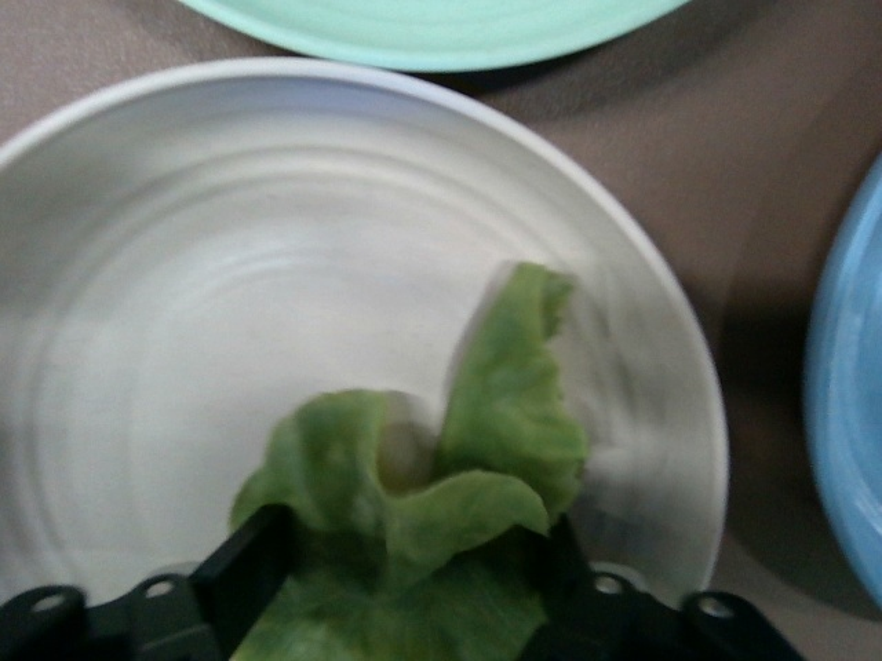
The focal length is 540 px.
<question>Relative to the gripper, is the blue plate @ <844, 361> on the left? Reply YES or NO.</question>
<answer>NO</answer>
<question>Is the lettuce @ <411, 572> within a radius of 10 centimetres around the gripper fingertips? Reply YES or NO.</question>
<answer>YES</answer>
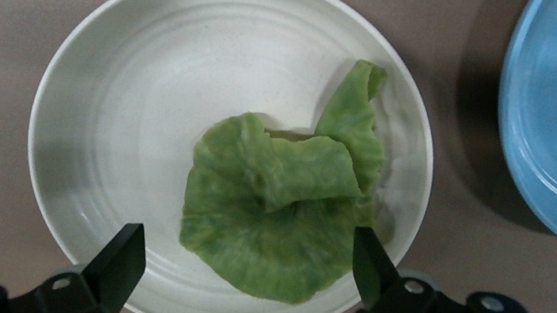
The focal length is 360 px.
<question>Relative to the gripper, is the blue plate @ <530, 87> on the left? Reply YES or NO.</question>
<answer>NO</answer>
